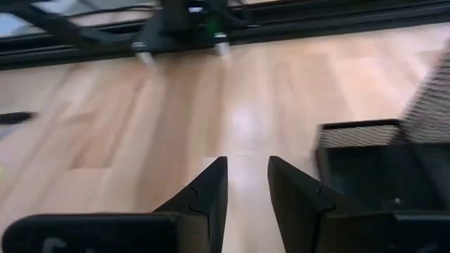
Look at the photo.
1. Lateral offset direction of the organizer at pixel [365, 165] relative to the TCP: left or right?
Right, no doubt.
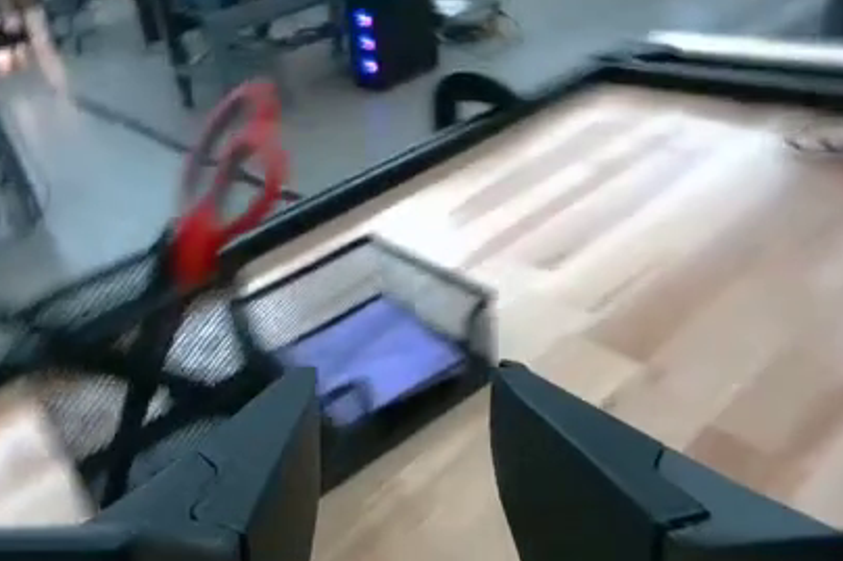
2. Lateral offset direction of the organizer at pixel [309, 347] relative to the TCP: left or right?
Left, no doubt.
